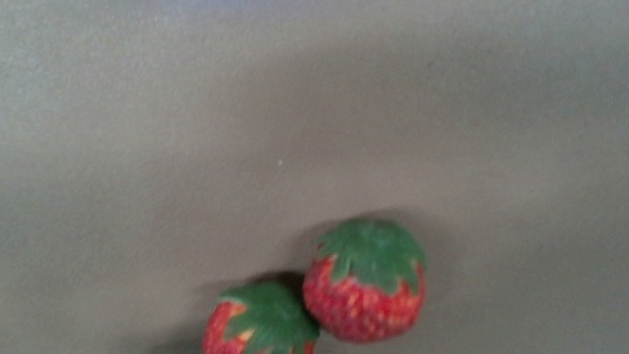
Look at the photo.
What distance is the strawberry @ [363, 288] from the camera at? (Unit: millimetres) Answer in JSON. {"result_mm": 125}
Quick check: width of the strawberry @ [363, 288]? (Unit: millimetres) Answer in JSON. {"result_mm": 31}
